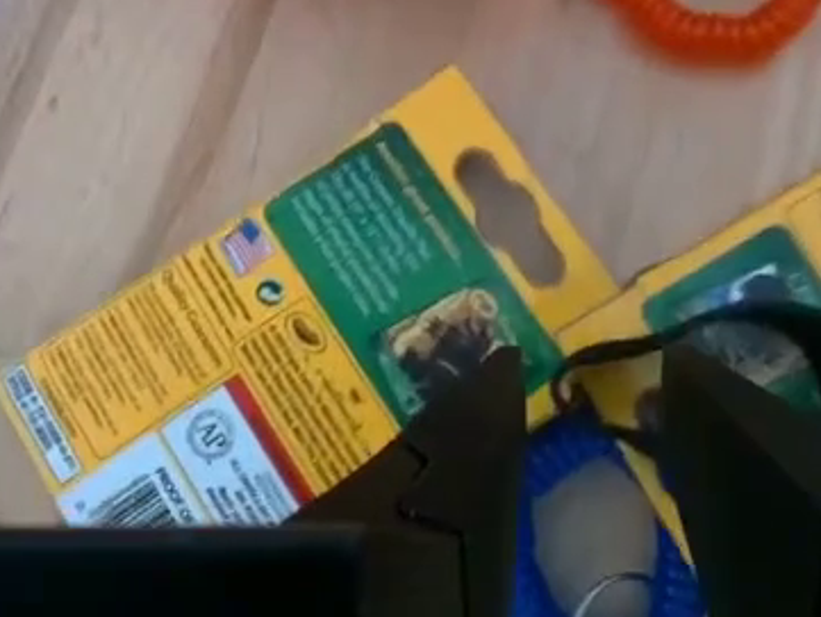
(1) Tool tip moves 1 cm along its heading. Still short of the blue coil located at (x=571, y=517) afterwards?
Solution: Yes
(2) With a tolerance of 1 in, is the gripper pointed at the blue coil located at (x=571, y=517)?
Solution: No
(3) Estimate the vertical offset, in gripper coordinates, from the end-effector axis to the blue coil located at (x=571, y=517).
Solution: 4.5 cm down
